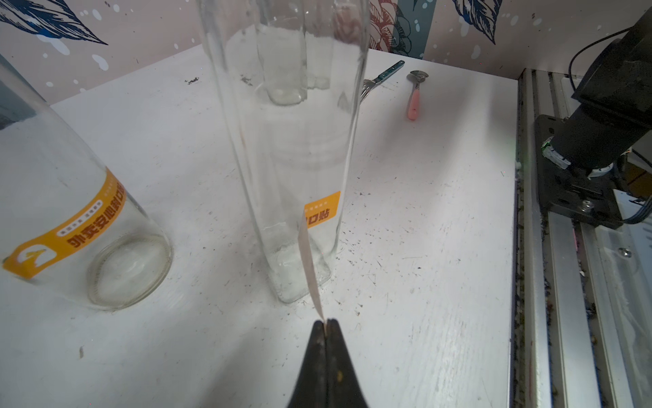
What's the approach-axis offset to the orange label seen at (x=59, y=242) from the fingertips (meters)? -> 0.043 meters
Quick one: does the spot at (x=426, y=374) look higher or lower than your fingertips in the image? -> lower
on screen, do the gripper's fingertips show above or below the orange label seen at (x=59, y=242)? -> below
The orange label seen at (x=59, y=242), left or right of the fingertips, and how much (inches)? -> 5.9 inches to the left
